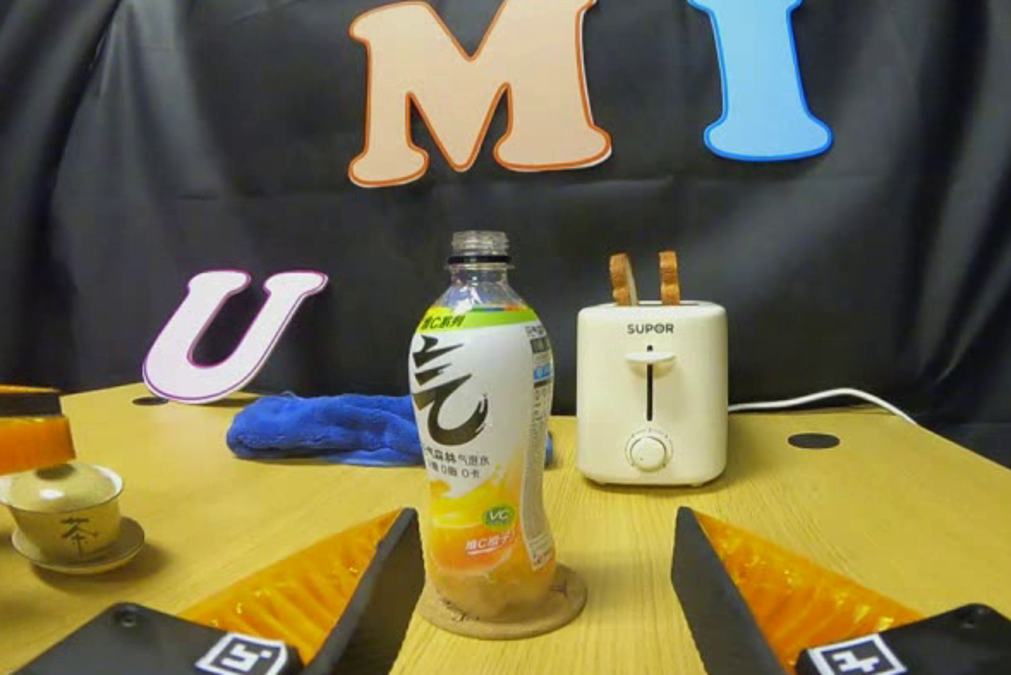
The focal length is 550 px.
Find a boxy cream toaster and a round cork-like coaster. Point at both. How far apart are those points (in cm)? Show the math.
Boxy cream toaster: at (649, 392), depth ≈ 42.7 cm
Round cork-like coaster: at (503, 614), depth ≈ 22.8 cm
Offset in the image plane ≈ 13.3 cm
Depth offset = 42.7 - 22.8 = 19.9 cm
Distance = √(offset in the image plane² + depth offset²) = √(13.3² + 19.9²) = 23.9 cm
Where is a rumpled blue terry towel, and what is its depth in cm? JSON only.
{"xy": [320, 426], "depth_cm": 46.9}
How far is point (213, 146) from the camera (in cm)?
85.6
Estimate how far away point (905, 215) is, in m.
0.592
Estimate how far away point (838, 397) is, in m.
0.637
